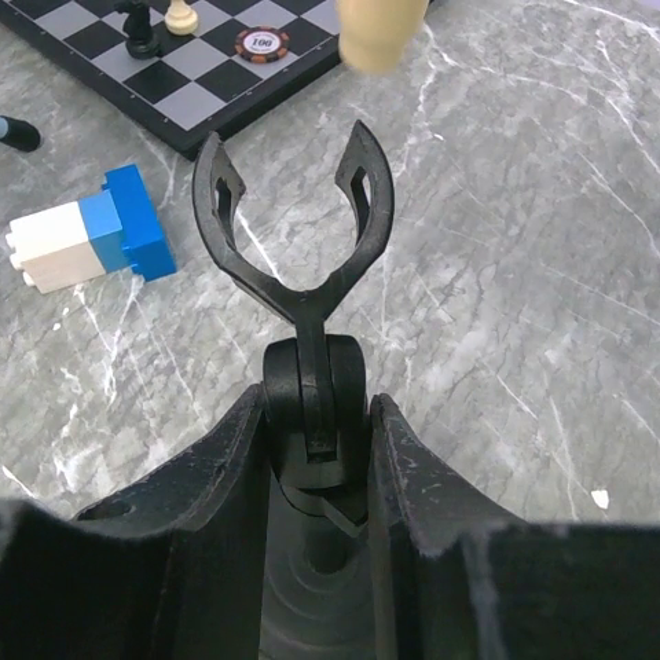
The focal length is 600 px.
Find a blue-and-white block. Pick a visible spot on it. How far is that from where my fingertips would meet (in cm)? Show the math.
Where the fingertips would meet: at (326, 403), depth ≈ 14.9 cm
Blue-and-white block: at (95, 237), depth ≈ 32.8 cm
Forward = object depth - fingertip depth = 32.8 - 14.9 = 17.9 cm
Right of the fingertips ≈ -13.5 cm
Down from the fingertips ≈ -7.1 cm
Straight-line distance = √(forward² + right² + down²) = √(17.9² + (-13.5)² + (-7.1)²) = 23.5 cm
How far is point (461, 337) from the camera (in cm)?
33.8
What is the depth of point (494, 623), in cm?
3.4
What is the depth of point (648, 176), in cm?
40.7
